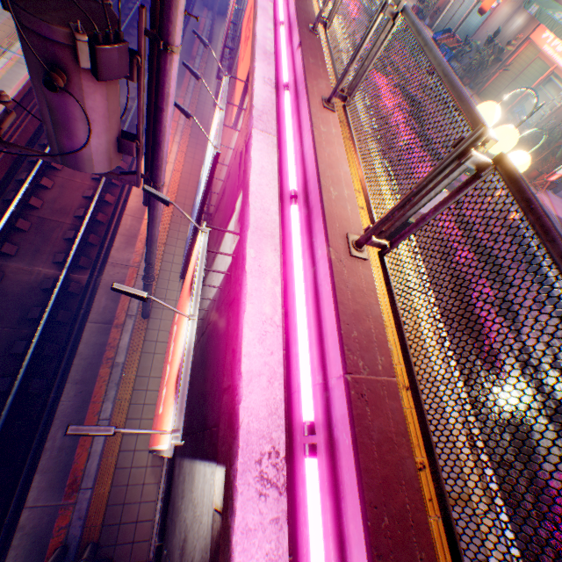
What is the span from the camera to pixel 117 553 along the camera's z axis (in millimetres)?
5941

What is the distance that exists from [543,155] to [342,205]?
40.6 ft

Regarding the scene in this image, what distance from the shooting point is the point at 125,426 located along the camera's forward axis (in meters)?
7.00

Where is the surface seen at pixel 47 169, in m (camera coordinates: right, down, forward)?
(-8.87, -4.26, 10.69)

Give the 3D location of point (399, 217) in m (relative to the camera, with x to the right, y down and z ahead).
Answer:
(1.06, -0.56, 2.49)

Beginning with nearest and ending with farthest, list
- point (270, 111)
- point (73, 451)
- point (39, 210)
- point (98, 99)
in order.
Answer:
point (98, 99) < point (270, 111) < point (73, 451) < point (39, 210)

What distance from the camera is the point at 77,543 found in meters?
5.79

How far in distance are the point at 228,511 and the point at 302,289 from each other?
1.82 m

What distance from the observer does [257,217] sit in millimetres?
3473

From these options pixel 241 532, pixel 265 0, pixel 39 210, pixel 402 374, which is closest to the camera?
pixel 241 532

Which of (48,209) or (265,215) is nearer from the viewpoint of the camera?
(265,215)

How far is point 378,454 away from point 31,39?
14.2ft

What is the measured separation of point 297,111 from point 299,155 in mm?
961

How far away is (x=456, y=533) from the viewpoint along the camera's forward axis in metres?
1.62

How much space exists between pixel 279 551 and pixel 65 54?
4.42m

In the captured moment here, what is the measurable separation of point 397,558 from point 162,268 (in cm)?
927

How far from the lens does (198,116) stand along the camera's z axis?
13898 millimetres

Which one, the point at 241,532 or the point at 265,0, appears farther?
the point at 265,0

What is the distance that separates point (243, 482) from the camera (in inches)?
82.9

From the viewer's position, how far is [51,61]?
8.34 feet

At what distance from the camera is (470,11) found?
1523 centimetres

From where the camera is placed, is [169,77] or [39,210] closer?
[169,77]

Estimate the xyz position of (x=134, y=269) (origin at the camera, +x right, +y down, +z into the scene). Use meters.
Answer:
(-4.67, -0.38, 8.98)
